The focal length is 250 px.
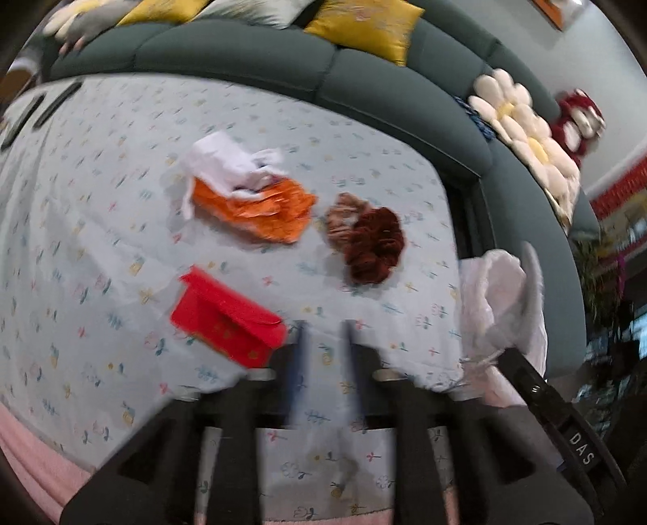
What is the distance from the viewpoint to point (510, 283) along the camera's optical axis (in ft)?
1.254

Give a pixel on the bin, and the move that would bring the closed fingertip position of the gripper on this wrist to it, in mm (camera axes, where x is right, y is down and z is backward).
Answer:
(497,307), offset (356, 58, -285)

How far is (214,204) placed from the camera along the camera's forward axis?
0.212 metres

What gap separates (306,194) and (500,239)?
679 millimetres

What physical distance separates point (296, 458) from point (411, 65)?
135.6cm

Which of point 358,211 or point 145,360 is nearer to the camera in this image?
point 145,360

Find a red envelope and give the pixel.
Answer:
(227, 319)

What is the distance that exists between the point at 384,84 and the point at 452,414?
34.46 inches

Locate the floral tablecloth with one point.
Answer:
(100,250)

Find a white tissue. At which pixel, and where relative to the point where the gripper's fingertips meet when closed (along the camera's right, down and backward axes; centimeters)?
(227, 165), offset (-9.3, -12.7, -8.2)

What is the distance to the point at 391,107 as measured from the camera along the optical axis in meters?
0.650

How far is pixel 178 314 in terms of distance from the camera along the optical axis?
7.04 inches

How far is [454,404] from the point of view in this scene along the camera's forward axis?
62 millimetres

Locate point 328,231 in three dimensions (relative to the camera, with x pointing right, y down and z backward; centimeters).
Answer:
(0.5, -3.2, -25.9)

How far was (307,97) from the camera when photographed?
2.136 ft

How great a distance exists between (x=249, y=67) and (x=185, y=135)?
1.702ft

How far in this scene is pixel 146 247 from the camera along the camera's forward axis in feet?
0.628

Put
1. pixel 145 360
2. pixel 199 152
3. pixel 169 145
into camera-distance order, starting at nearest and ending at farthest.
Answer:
pixel 145 360 → pixel 199 152 → pixel 169 145

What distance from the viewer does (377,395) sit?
7.3 centimetres

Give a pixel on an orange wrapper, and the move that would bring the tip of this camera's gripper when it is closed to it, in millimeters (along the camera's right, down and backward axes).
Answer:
(254, 210), offset (-63, -82, -85)

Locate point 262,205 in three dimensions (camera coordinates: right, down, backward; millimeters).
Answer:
(-57, -52, -219)

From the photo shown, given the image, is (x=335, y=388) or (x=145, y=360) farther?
(x=335, y=388)
